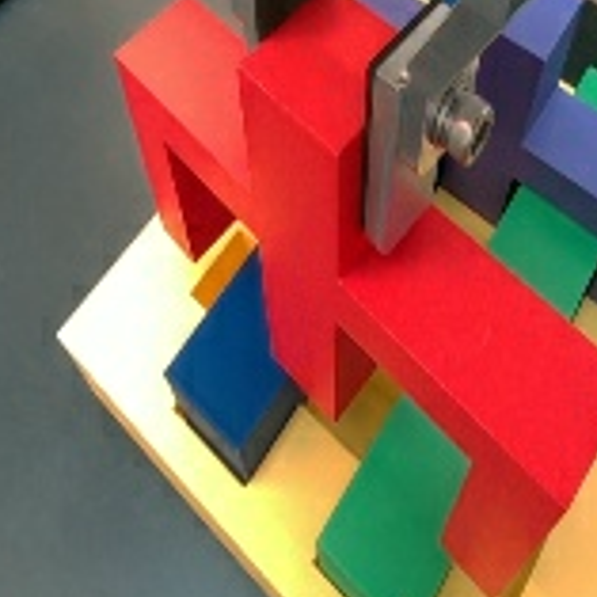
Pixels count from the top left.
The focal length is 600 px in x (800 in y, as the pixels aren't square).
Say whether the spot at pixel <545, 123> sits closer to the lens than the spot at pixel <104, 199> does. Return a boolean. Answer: true
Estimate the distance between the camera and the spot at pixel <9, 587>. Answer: From where the picture was taken, the spot at pixel <9, 587> is about 27.2 cm away.
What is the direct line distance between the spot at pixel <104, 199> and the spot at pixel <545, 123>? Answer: The actual distance between the spot at pixel <104, 199> and the spot at pixel <545, 123> is close to 24.4 cm.
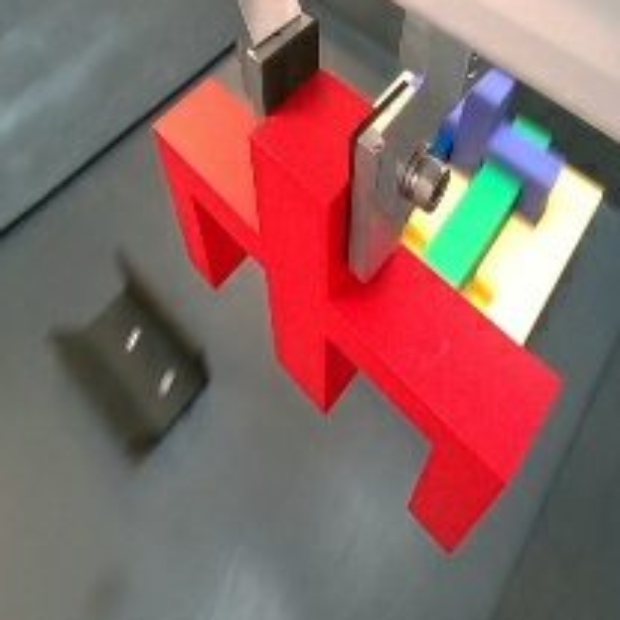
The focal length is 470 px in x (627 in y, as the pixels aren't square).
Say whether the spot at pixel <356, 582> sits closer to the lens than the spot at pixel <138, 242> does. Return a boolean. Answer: true
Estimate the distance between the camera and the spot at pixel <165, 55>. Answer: From where the picture was taken, the spot at pixel <165, 55> is about 58.5 cm away.
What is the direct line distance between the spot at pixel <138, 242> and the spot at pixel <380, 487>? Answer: The actual distance between the spot at pixel <138, 242> and the spot at pixel <380, 487> is close to 31.4 cm.
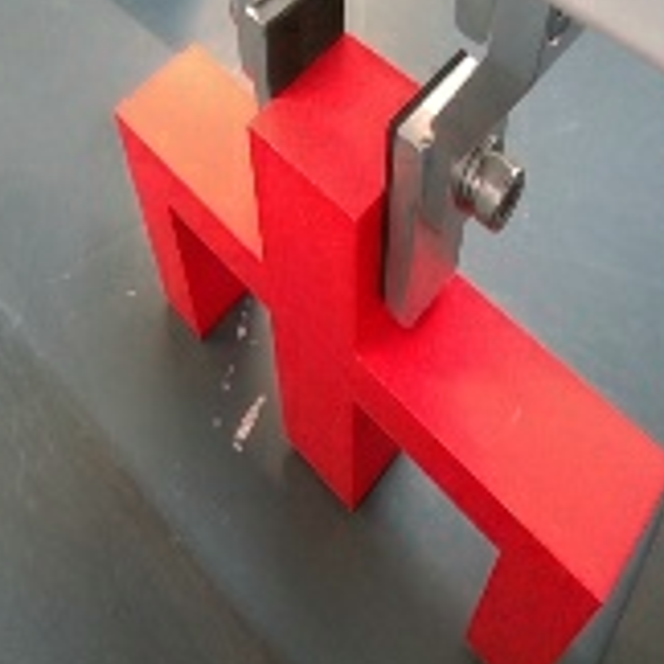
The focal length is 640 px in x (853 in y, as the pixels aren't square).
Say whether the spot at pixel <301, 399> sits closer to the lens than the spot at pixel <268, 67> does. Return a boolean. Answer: false
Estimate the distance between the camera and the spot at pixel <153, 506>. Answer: From where the picture was taken, the spot at pixel <153, 506> is about 20.6 cm away.
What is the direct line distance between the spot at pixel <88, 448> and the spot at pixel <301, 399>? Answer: The actual distance between the spot at pixel <88, 448> and the spot at pixel <301, 399> is close to 7.2 cm.
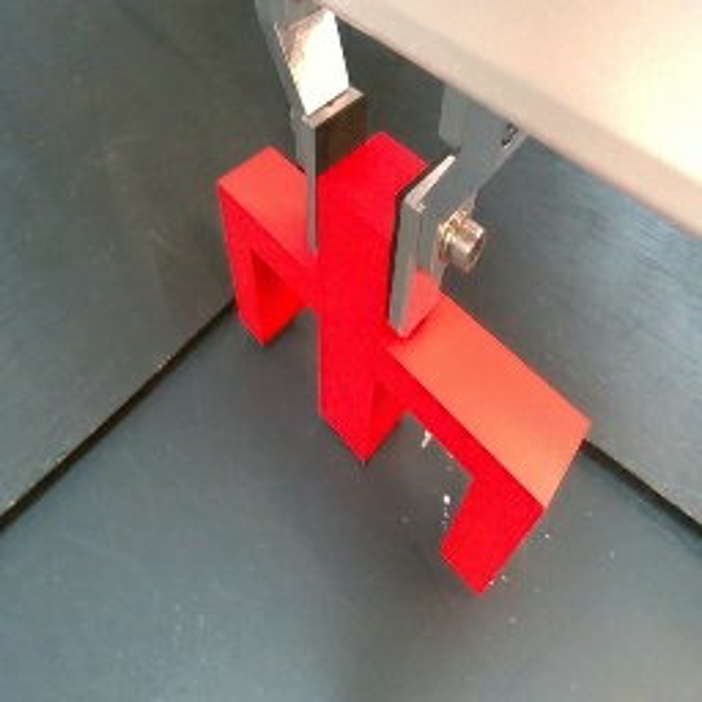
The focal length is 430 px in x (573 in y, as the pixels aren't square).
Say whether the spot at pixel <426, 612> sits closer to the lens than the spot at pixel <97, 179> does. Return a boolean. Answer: true
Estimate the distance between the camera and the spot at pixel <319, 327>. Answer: From where the picture was taken, the spot at pixel <319, 327> is about 17.7 cm away.
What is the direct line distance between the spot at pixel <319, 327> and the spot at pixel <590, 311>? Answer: The actual distance between the spot at pixel <319, 327> and the spot at pixel <590, 311> is close to 12.7 cm.
